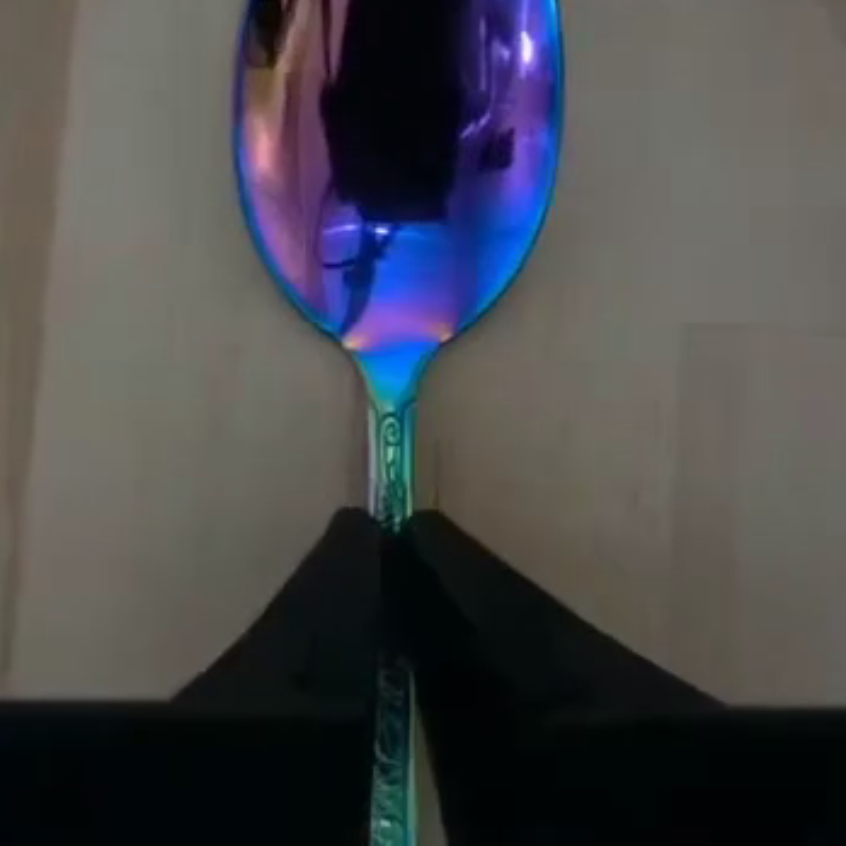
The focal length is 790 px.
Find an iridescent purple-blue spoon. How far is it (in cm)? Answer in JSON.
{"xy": [393, 153], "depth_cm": 9.8}
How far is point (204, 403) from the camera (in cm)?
10.6
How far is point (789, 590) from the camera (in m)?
0.103
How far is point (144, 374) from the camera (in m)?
0.106
